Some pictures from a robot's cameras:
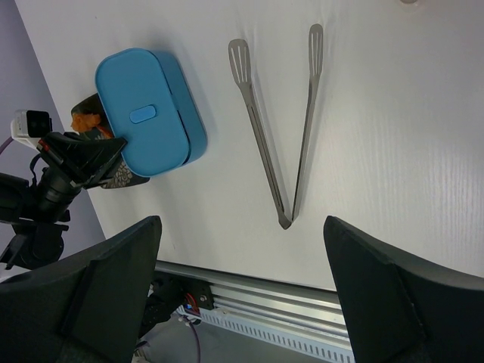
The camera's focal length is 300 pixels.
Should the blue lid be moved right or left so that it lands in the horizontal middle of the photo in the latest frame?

right

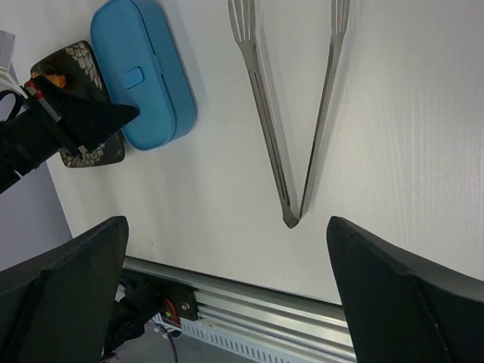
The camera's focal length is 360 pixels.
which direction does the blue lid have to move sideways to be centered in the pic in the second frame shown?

right

